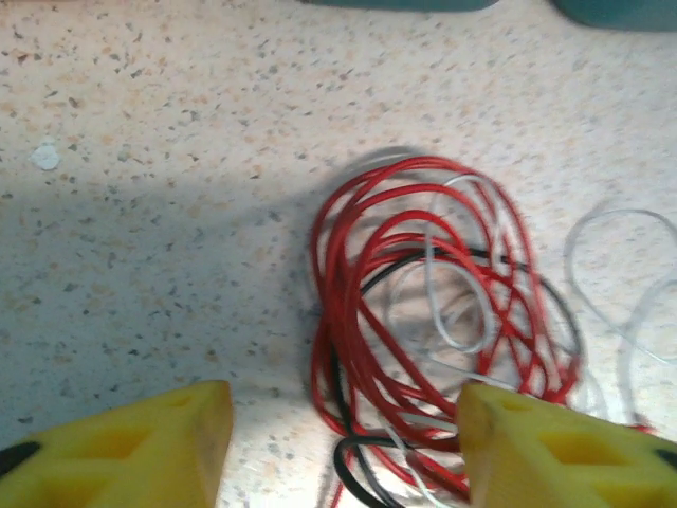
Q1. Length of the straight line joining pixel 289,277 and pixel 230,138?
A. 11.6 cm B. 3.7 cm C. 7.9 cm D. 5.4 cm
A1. D

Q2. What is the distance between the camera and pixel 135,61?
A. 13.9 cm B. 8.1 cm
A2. A

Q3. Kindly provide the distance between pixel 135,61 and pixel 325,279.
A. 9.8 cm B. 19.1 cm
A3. A

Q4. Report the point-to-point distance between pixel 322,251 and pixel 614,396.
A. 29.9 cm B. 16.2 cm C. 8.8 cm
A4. B

